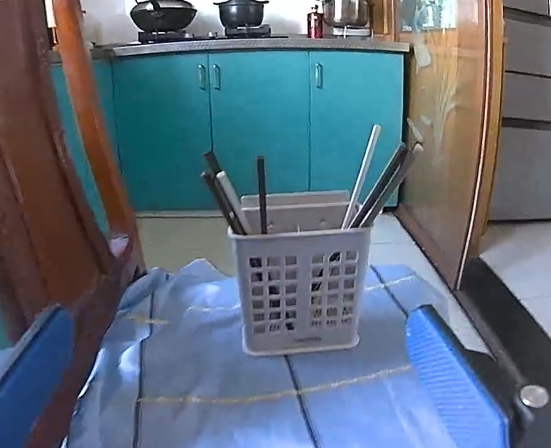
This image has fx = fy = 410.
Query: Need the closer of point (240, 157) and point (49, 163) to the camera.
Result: Point (49, 163)
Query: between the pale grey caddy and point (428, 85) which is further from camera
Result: Point (428, 85)
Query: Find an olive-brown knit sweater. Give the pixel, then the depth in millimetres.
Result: No olive-brown knit sweater visible
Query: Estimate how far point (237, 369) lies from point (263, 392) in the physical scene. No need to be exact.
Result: 44 mm
